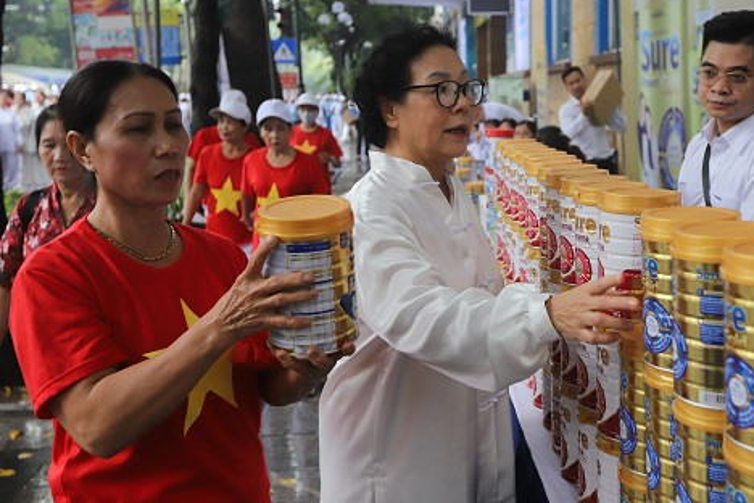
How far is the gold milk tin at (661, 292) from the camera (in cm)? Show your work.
Opposite edges: (718, 210), (648, 364)
True size ≈ 31.4 cm
Size in the image = √((718 − 648)² + (364 − 210)²) = 169 px
Focal length ≈ 920 px
Distance = focal length × true size / size in the image = 920 × 31.4 / 169 = 170.9 cm
